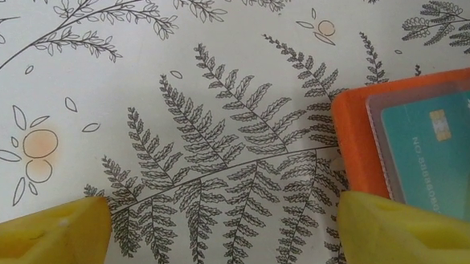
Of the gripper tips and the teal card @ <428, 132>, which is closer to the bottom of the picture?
the gripper tips
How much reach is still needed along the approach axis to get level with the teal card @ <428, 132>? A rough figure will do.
approx. 2 cm
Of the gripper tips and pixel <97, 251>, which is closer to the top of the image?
the gripper tips
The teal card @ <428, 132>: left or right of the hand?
right
